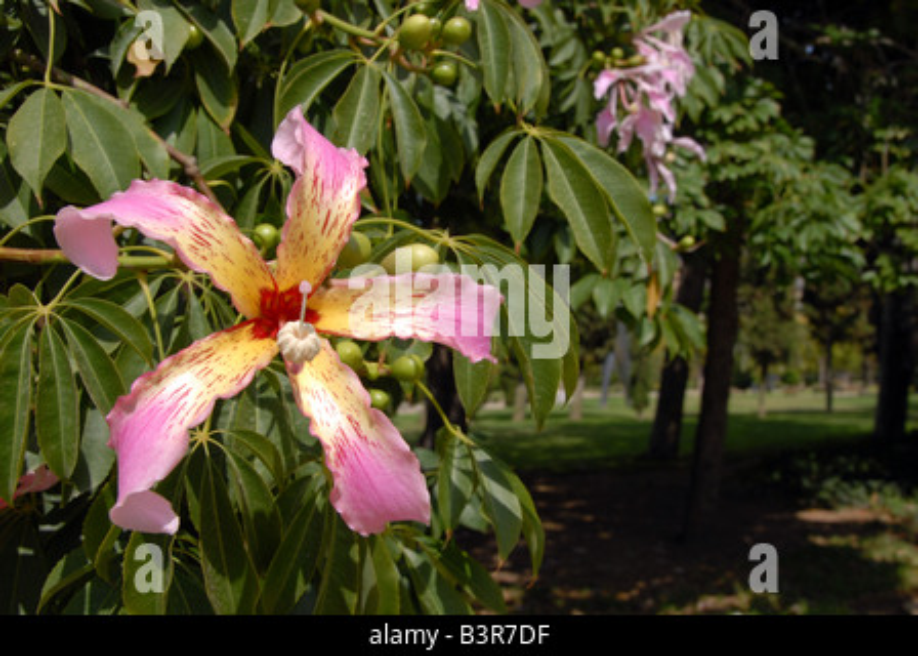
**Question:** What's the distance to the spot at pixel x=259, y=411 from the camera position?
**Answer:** 513 millimetres

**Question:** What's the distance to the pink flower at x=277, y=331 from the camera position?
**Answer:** 403 millimetres

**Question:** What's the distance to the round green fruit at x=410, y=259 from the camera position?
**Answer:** 435 millimetres

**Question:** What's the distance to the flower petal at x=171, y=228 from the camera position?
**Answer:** 385 millimetres

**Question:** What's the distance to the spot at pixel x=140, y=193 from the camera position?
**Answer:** 385 millimetres

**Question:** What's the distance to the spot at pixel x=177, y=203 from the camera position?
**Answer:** 391 millimetres

